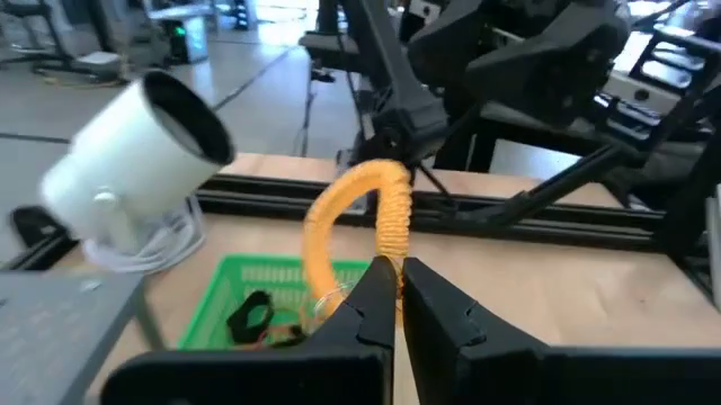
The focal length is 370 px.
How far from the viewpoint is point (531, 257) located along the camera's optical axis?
1.450ft

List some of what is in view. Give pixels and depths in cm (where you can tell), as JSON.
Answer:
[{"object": "basket", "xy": [243, 280], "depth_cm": 34.4}, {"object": "band", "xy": [359, 219]}]

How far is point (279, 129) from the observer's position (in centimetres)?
281.6

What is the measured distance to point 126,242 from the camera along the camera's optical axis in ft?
1.157

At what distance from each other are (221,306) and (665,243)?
0.528 meters

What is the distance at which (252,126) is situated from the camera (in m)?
2.836

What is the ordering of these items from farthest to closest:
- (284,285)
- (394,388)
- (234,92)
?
(234,92), (284,285), (394,388)

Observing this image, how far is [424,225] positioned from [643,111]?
29.8 centimetres

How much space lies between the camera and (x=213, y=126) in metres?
0.389

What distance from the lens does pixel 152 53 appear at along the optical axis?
391.6cm

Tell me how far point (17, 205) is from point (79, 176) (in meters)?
2.180

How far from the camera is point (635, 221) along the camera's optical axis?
1.591ft

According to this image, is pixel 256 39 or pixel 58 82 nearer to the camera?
pixel 58 82

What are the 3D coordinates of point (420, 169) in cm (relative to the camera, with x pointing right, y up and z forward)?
(7.4, 4.8, 47.3)

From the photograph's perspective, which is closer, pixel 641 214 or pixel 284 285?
pixel 284 285

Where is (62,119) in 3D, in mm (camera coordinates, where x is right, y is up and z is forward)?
(-2320, 666, 2779)

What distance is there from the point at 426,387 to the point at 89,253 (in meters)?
0.394

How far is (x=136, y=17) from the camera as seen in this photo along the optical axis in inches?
147.94
